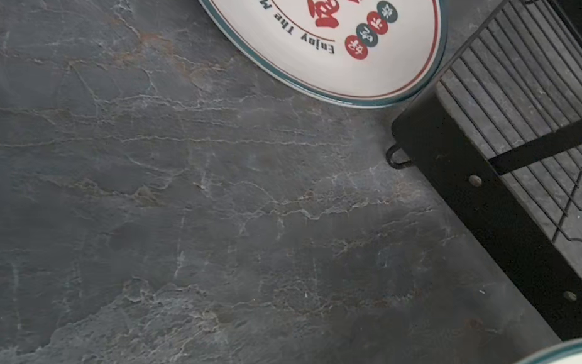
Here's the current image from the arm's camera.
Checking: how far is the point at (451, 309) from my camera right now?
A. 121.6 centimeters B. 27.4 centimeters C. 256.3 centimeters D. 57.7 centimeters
B
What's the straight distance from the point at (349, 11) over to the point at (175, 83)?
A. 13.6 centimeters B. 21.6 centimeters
A
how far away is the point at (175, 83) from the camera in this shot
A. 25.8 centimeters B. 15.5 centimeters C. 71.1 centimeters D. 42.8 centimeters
A
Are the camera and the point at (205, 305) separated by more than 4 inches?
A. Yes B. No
A
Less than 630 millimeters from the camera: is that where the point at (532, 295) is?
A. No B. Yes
B
